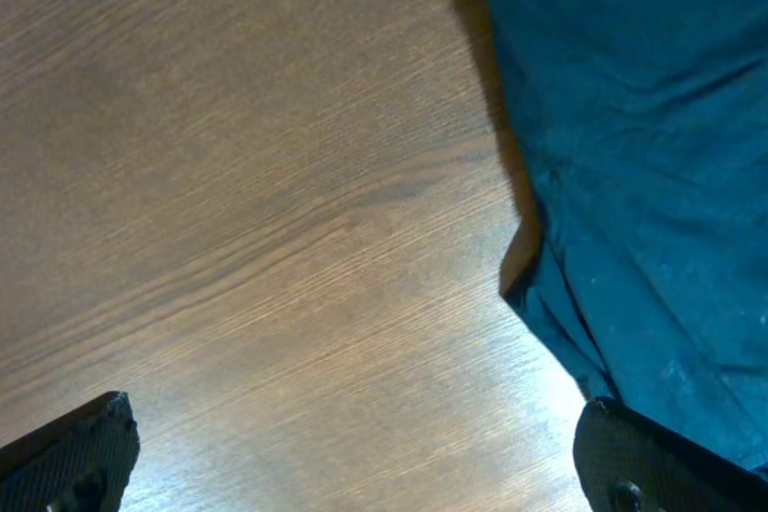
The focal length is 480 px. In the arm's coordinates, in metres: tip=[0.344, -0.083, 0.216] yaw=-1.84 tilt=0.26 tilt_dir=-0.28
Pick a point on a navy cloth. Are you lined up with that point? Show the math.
Navy cloth: at (665, 75)
Where the gripper would land: (356, 239)
Offset right in the image ≈ 0.172 m
Offset up in the image ≈ 0.099 m
Image right, in the arm's axes = (cos(yaw), sin(yaw)) = (cos(-1.84), sin(-1.84)) = (-0.266, -0.964)
Image up, in the arm's axes = (-sin(yaw), cos(yaw)) = (0.964, -0.266)
Move = offset right × image right + offset up × image up = 0.172 × (-0.266, -0.964) + 0.099 × (0.964, -0.266) = (0.050, -0.192) m
Target = tip + move = (0.344, -0.083) + (0.050, -0.192) = (0.394, -0.275) m
Distance to move = √(0.050² + (-0.192)²) = 0.198 m
Lined up (within 0.02 m)? 0.198 ≥ 0.02, so no
